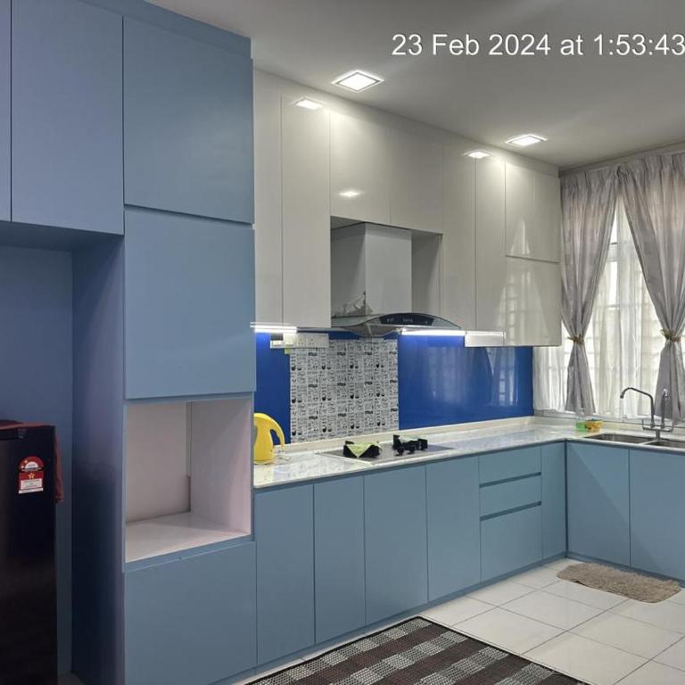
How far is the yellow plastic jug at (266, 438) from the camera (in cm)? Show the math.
Edges: (265, 413), (265, 464)
Physical size ~ 26.3 cm
Size in the image = 464 - 413 = 51 px
Focal length ~ 640 px
Depth = focal length * physical size / size in the image = 640 * 26.3 / 51 = 330.0 cm
